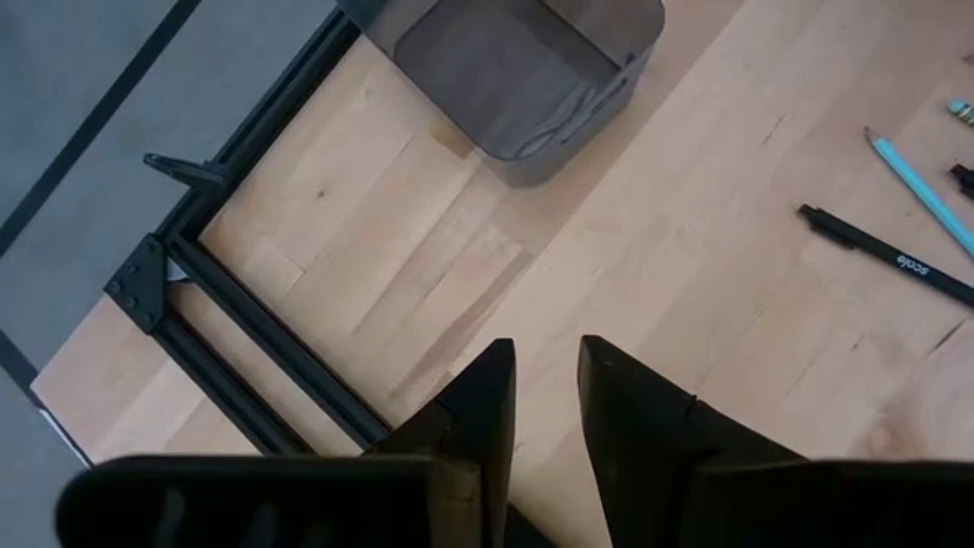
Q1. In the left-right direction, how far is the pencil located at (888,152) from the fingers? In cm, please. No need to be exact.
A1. right: 25 centimetres

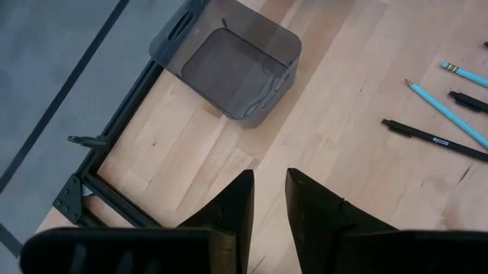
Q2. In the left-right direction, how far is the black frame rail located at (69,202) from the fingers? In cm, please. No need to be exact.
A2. left: 30 centimetres

